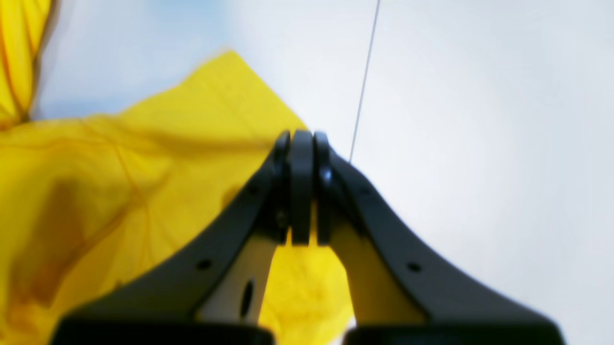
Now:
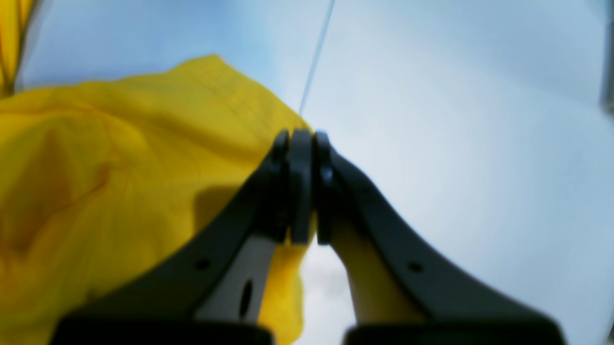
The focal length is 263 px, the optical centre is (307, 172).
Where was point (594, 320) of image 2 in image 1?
out of view
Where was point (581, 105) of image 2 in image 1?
out of view
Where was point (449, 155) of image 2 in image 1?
[520, 150]
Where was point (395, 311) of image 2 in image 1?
on the gripper
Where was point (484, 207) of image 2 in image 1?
[564, 204]
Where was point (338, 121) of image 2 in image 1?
[396, 125]
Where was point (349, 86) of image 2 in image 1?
[405, 85]
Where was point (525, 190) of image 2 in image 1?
[609, 182]
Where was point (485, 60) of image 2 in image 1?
[552, 40]
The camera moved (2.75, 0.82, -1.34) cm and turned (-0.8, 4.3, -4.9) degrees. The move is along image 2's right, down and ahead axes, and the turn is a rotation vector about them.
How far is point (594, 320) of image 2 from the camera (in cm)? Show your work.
Match in image 1: out of view, so can't triangulate
Depth by eye ~ 27.5 cm
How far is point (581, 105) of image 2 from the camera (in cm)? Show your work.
Match in image 1: out of view, so can't triangulate
Depth by eye ~ 25.1 cm
